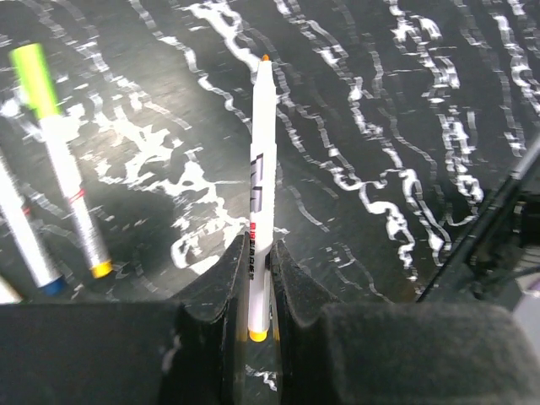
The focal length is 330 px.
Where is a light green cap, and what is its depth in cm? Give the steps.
Location: (27, 58)
Edge pixels: (24, 46), (45, 117)
Size in the image = √((45 − 24)² + (117 − 46)²) = 74 px
Physical size ≈ 3.9 cm
Depth = focal length × physical size ÷ size in the image = 330 × 3.9 ÷ 74 = 17.4 cm
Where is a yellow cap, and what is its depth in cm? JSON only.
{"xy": [99, 270], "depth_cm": 20.6}
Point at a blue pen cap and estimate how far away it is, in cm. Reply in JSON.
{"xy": [56, 286], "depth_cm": 19.9}
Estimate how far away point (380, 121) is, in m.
0.302
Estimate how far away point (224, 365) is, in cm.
6.8
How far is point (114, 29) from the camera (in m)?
0.210
